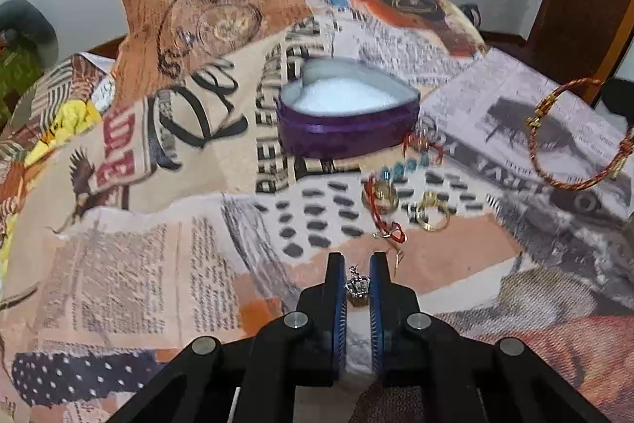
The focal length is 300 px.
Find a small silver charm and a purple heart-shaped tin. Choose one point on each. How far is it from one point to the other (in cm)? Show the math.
Small silver charm: pixel (357, 291), depth ≈ 12.6 cm
Purple heart-shaped tin: pixel (346, 121), depth ≈ 18.3 cm
Gap across the image ≈ 8.6 cm
Depth gap = 18.3 - 12.6 = 5.7 cm
Total distance = √(gap across the image² + depth gap²) = √(8.6² + 5.7²) = 10.3 cm
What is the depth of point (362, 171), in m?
0.190
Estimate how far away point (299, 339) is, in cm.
7.2
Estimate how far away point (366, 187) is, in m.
0.180
